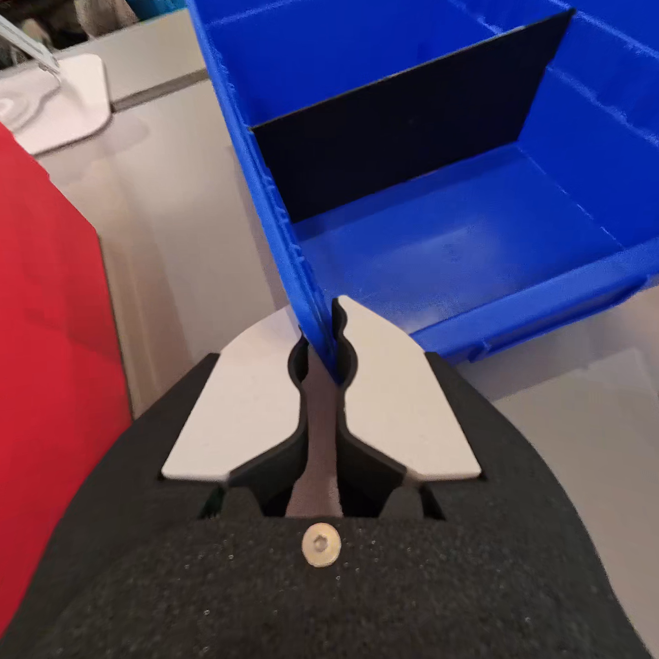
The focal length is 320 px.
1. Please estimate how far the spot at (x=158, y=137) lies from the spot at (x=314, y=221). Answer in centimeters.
Approx. 20.5cm.
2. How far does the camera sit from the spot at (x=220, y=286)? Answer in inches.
Approx. 9.0in.
